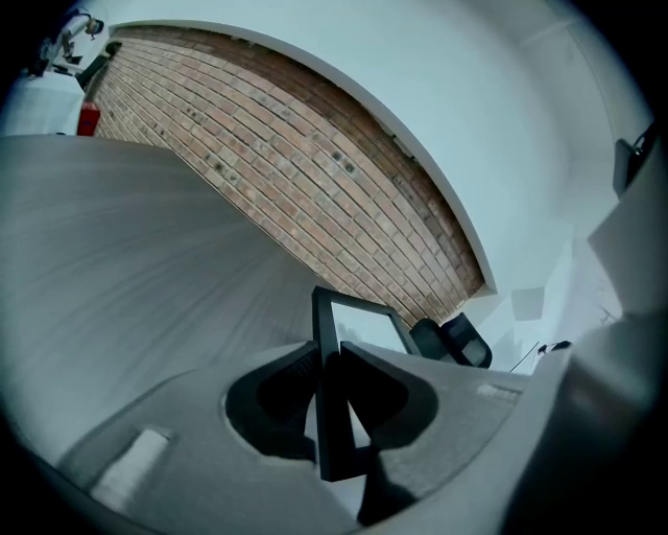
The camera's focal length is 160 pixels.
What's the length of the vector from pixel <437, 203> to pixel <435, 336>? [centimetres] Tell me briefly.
Approximately 66.0 cm.

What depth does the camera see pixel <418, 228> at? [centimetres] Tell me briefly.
70.1 cm or so.

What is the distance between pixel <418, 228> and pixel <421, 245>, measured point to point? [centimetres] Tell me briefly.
Looks like 8.9 cm.

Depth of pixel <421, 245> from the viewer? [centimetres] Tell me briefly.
Roughly 73.2 cm.

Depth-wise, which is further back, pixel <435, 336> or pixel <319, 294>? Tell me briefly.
Pixel <435, 336>, it's more distant.

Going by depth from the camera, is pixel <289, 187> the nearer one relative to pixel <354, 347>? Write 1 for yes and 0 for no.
0

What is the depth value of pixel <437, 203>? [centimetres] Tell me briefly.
Estimated at 65.9 cm.

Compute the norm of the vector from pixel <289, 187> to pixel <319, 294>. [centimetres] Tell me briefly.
Looks like 61.1 cm.

